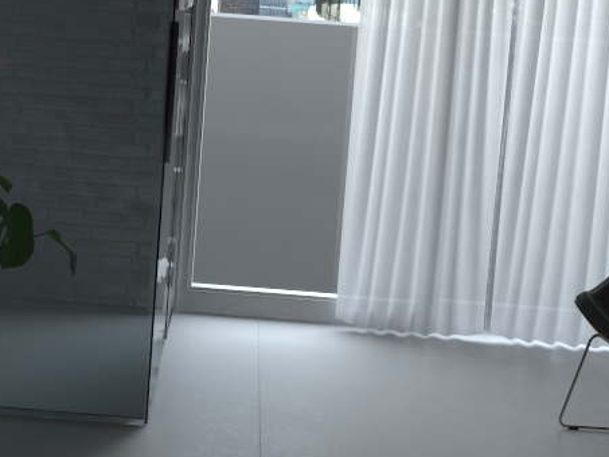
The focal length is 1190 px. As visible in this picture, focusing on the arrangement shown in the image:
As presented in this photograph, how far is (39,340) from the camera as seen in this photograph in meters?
3.75

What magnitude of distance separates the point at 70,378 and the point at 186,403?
1.43ft

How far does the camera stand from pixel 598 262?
4.94 metres

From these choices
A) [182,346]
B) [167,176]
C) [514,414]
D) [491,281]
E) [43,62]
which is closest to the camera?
[43,62]

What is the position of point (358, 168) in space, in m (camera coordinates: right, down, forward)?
(0.22, -0.24, 4.84)

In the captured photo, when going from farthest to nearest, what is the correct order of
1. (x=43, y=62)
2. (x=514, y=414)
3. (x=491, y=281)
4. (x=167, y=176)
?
1. (x=491, y=281)
2. (x=514, y=414)
3. (x=167, y=176)
4. (x=43, y=62)

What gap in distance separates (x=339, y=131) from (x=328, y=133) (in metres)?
0.05

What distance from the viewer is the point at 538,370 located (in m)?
4.70

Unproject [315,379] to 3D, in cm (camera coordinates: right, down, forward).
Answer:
(3, 53, 437)

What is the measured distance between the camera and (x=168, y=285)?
4.59m

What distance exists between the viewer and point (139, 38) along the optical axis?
354cm

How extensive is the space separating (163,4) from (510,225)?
194 cm

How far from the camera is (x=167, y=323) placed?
467cm

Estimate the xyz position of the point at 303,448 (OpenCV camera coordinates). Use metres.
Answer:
(-0.01, 0.67, 3.77)

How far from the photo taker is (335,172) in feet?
16.2

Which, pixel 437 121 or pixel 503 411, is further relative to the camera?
pixel 437 121

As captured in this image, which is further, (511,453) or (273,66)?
(273,66)

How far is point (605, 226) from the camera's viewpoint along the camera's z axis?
4890 millimetres

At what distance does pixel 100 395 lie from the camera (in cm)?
379

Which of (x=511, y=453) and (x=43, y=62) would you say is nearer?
(x=43, y=62)

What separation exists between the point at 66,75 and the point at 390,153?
66.1 inches

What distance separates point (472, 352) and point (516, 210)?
0.59 meters

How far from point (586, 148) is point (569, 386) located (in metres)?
0.95
